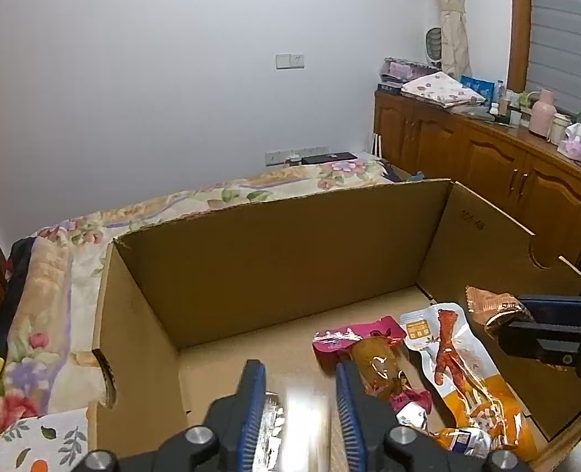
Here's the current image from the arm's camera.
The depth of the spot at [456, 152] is 1.550 metres.
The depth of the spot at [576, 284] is 0.178 metres.
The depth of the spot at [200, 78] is 1.665 metres.
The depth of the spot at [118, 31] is 1.345 metres.
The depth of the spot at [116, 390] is 0.135 metres.
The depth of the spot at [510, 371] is 0.230 metres.
